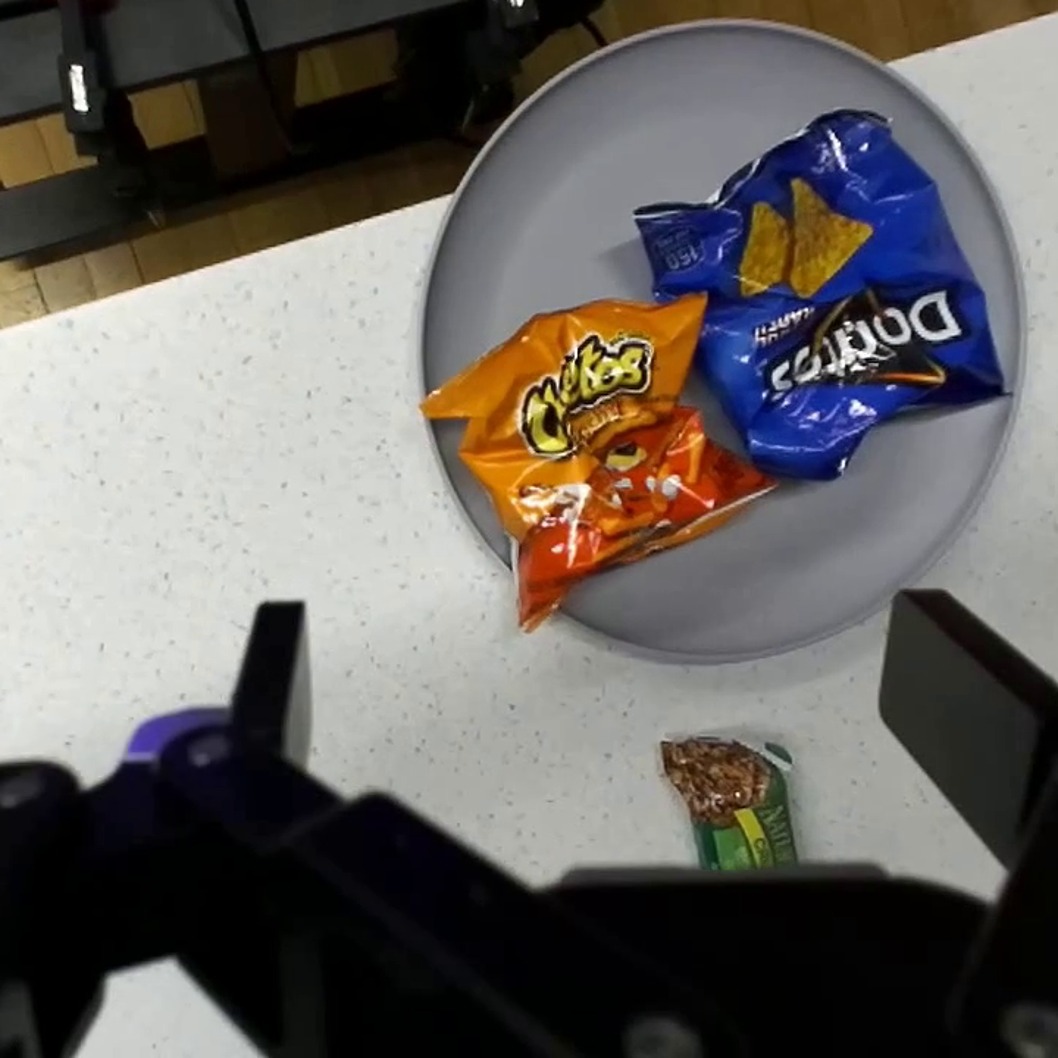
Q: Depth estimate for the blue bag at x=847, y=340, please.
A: 43.1 centimeters.
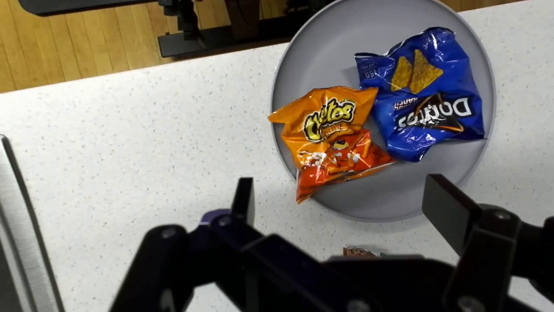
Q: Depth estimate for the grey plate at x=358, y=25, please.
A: 36.2 centimeters.
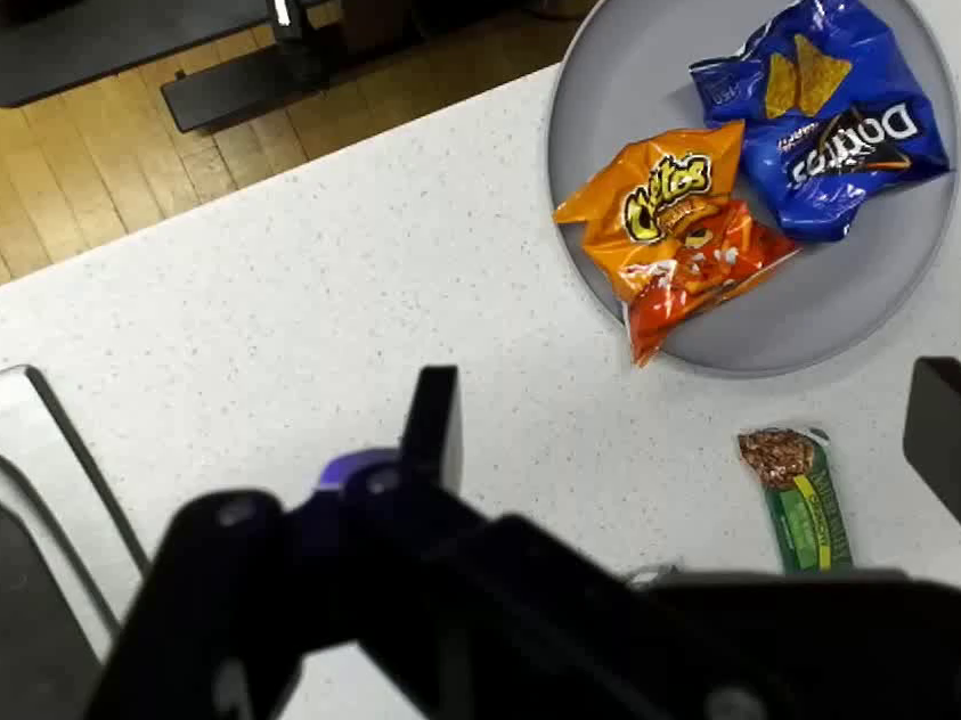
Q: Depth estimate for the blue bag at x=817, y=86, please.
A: 47.4 centimeters.
